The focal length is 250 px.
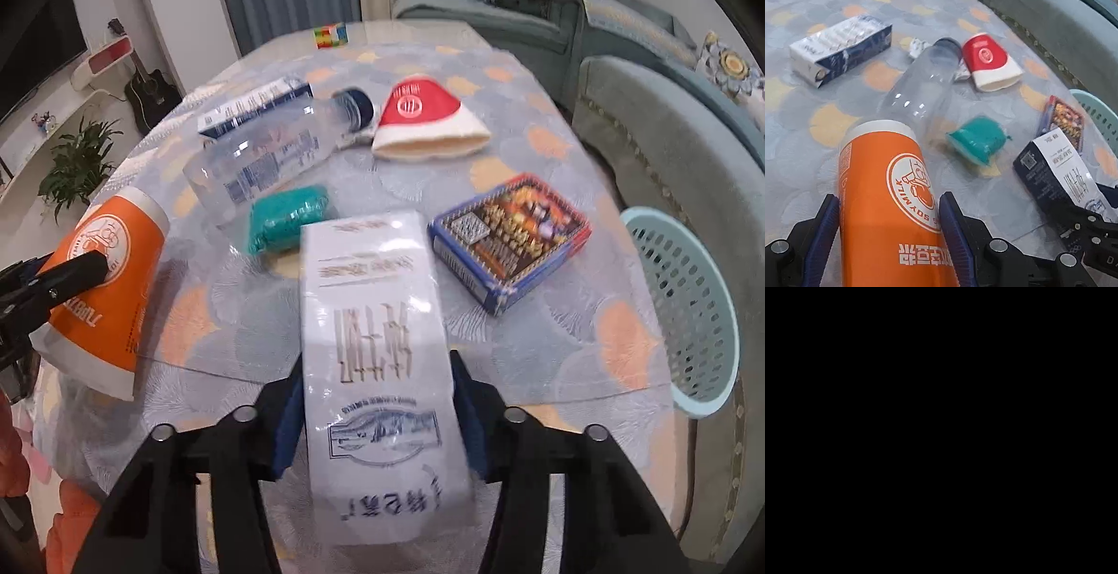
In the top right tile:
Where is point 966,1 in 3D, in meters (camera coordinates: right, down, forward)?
(0.076, -0.345, 0.529)

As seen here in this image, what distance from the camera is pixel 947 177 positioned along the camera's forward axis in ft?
0.709

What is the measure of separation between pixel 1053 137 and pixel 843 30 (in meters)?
0.273

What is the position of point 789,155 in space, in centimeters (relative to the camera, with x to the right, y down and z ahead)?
(-13.3, 1.1, 18.6)

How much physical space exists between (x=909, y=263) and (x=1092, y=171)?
0.915 ft

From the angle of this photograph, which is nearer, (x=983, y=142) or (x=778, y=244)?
(x=778, y=244)

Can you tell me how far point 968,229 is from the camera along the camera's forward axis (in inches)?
3.57

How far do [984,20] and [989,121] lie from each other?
0.336m

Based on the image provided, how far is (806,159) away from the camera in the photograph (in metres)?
0.189

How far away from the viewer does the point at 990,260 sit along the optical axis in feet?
0.247

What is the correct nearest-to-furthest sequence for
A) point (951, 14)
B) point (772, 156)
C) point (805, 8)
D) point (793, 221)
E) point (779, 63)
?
point (793, 221) < point (772, 156) < point (779, 63) < point (805, 8) < point (951, 14)

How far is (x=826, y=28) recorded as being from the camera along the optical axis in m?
0.326

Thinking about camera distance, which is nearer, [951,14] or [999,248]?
[999,248]

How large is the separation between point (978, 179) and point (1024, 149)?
0.051 metres

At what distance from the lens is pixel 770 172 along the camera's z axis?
0.558ft

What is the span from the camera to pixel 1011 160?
0.811 ft

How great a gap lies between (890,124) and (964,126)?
101mm

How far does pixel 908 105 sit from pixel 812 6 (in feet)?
1.143

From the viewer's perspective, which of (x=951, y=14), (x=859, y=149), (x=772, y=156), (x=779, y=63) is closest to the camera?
(x=859, y=149)

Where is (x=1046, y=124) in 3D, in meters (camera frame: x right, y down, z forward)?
(0.125, -0.021, 0.271)

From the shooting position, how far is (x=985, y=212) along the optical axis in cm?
20.4

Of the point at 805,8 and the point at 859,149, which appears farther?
the point at 805,8

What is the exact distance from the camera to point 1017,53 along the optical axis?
409 millimetres
